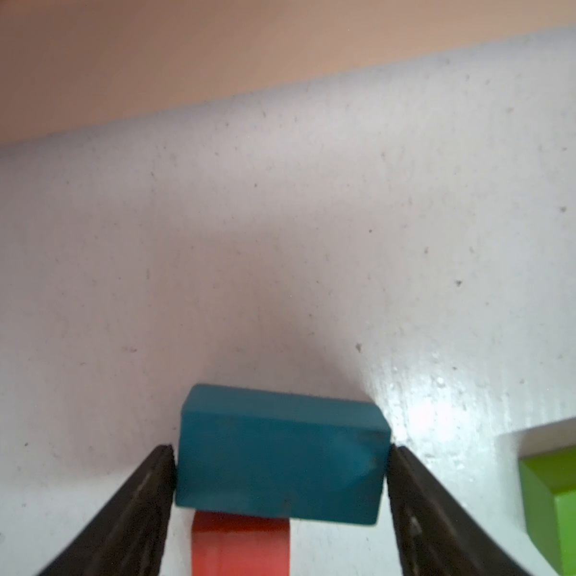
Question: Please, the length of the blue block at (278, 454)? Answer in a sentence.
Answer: The length of the blue block at (278, 454) is about 5.7 cm.

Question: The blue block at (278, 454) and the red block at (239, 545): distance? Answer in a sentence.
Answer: The straight-line distance between the blue block at (278, 454) and the red block at (239, 545) is 2.9 cm.

